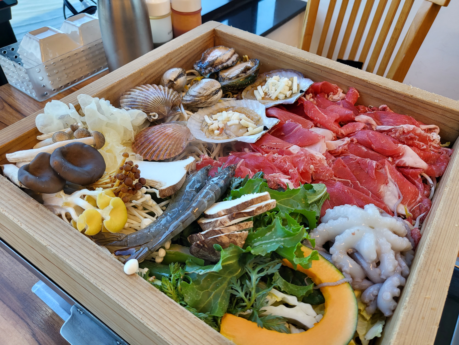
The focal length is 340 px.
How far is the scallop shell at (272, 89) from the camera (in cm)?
49.5
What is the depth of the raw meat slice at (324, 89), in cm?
49.8
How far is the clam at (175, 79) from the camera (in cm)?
50.4
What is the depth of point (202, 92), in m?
0.471
